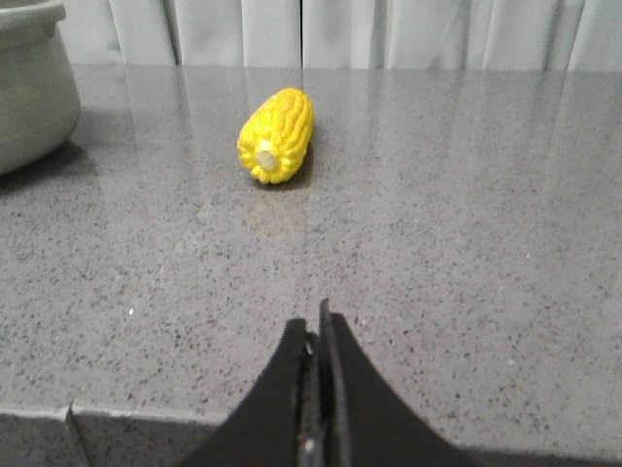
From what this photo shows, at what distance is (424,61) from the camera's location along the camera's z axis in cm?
71.5

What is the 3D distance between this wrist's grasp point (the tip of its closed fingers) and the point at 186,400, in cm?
10.0

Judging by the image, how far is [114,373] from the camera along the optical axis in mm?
205

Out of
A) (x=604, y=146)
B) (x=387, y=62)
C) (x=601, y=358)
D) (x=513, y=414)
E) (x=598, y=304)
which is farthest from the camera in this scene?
(x=387, y=62)

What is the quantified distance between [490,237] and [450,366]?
11.6 centimetres

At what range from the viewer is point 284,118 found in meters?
0.365

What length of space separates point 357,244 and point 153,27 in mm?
597

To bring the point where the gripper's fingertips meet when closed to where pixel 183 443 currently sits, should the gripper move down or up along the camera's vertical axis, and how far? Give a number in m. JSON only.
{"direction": "down", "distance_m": 0.055}

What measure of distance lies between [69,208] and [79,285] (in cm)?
10.0

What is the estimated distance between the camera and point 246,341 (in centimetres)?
22.0

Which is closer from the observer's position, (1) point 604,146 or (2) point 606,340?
(2) point 606,340

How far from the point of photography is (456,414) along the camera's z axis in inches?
7.27

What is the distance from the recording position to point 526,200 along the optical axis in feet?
1.117

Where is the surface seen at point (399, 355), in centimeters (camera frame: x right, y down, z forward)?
(4.1, 5.9, 21.2)

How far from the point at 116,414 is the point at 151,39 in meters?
0.676

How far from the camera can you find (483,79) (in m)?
0.657

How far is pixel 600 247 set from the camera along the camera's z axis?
0.286m

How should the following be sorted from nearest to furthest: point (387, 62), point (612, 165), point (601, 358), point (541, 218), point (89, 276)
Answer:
point (601, 358) < point (89, 276) < point (541, 218) < point (612, 165) < point (387, 62)

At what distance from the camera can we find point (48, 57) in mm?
362

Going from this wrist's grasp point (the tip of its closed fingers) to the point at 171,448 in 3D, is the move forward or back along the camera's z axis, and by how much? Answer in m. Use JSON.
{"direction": "forward", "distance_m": 0.074}

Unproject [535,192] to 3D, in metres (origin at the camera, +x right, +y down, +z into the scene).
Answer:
(0.166, -0.022, 0.351)

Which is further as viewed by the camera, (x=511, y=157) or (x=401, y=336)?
(x=511, y=157)

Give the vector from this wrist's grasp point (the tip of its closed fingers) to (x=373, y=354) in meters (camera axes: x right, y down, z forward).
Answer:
(0.026, 0.027, 0.096)

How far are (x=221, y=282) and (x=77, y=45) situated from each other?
66.6 cm

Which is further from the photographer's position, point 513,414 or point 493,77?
point 493,77

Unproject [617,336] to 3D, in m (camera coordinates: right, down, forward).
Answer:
(0.142, 0.052, 0.221)

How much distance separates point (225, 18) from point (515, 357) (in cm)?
66.2
